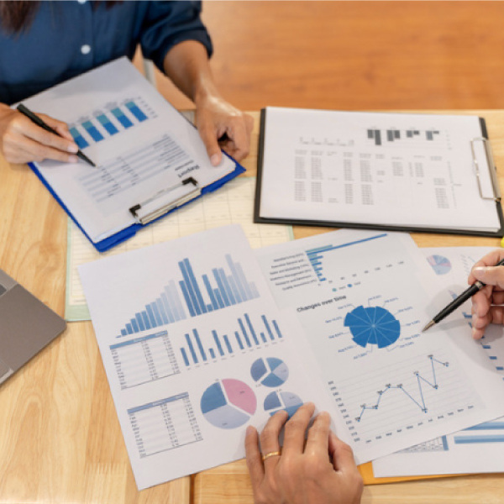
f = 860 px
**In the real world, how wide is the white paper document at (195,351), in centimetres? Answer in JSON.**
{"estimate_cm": 23.9}

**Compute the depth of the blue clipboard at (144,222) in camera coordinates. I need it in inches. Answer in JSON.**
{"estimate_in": 46.0}

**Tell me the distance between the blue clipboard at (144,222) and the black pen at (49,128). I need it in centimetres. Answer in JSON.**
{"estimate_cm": 19.6}

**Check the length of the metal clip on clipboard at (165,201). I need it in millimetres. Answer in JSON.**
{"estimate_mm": 99}

